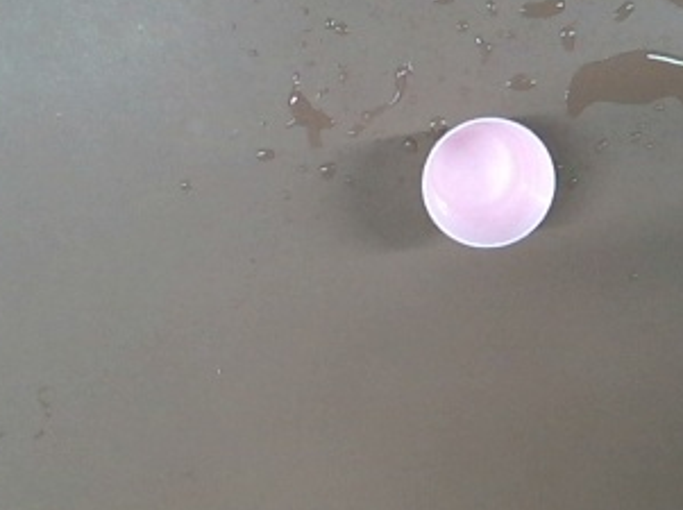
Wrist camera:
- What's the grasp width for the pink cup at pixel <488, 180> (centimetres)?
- roughly 8.8 cm
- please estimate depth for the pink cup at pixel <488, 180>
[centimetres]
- roughly 58.7 cm
